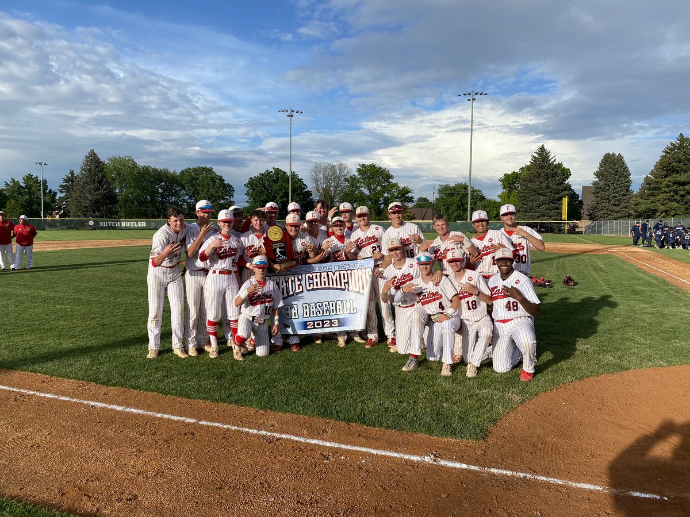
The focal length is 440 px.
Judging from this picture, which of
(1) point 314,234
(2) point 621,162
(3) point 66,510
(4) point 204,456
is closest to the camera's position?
(3) point 66,510

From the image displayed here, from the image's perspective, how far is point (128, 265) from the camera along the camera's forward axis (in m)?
18.3

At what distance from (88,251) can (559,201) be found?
56548mm

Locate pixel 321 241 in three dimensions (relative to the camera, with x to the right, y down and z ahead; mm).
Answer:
(-400, -291, 7539)

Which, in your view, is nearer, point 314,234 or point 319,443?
point 319,443

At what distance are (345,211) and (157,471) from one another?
518cm

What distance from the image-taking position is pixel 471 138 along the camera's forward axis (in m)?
43.8

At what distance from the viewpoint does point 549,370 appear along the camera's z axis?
5957mm

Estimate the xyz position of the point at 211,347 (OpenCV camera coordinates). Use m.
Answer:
(-2.02, 1.34, 6.64)

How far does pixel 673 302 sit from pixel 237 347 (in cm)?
1047

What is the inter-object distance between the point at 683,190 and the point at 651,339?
182 ft

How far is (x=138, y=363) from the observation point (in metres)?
6.23

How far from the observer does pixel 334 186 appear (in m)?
79.6

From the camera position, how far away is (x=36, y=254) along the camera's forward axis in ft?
74.3

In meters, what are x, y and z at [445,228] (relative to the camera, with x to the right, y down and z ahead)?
(1.48, -0.44, 6.49)

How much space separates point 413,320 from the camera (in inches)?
242

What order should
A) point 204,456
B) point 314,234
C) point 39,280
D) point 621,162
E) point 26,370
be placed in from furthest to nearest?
point 621,162 → point 39,280 → point 314,234 → point 26,370 → point 204,456

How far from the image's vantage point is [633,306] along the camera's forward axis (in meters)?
10.2

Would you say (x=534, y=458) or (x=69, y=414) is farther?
(x=69, y=414)

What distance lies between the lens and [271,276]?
713 cm

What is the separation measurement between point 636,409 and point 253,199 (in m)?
76.3

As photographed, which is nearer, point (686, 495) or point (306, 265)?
point (686, 495)

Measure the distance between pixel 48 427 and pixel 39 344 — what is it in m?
3.39
